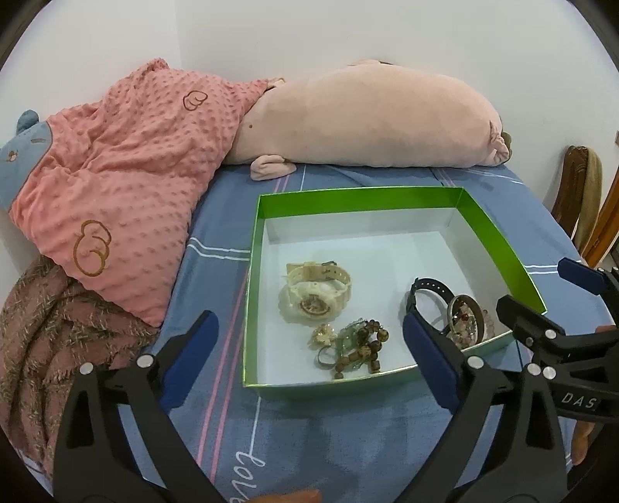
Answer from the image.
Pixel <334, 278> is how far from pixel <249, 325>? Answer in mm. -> 122 millimeters
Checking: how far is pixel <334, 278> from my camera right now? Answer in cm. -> 26.0 centimeters
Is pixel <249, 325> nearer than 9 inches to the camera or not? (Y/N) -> Y
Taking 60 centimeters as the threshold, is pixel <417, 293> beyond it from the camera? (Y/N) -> N
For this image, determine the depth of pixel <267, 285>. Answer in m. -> 0.263 meters
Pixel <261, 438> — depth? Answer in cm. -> 15.1 centimeters
